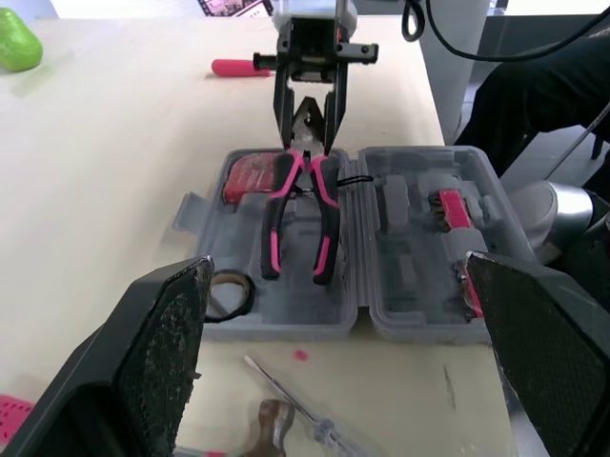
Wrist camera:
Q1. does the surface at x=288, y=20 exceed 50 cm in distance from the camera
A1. No

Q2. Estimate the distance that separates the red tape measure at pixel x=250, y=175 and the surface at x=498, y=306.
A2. It comes to 28.0 cm.

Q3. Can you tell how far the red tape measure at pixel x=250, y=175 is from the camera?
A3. 34.4 cm, roughly.

